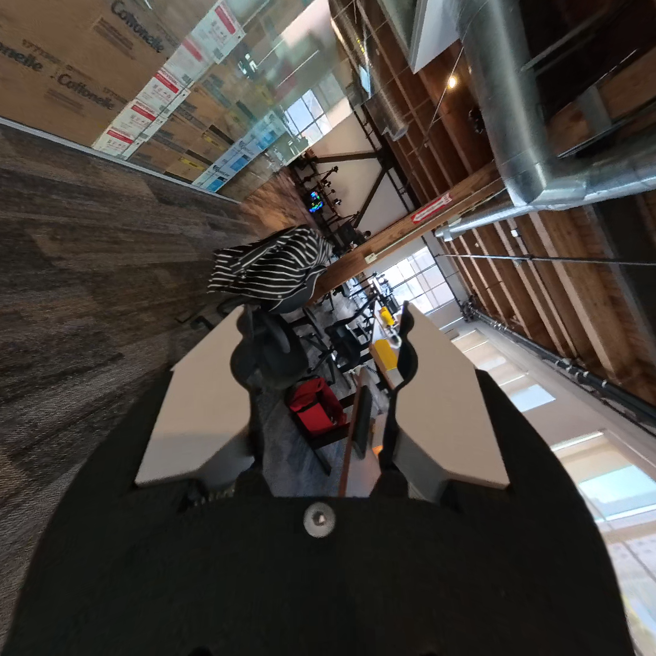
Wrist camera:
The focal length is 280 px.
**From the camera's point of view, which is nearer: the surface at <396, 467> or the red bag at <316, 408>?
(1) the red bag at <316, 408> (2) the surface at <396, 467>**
2

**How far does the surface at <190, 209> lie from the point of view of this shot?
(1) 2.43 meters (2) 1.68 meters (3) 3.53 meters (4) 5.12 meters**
1

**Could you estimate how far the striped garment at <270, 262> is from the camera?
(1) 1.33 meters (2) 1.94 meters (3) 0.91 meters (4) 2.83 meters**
1

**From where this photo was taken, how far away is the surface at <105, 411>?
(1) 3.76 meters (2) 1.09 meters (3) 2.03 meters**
2

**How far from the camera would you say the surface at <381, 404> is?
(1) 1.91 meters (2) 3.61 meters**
1

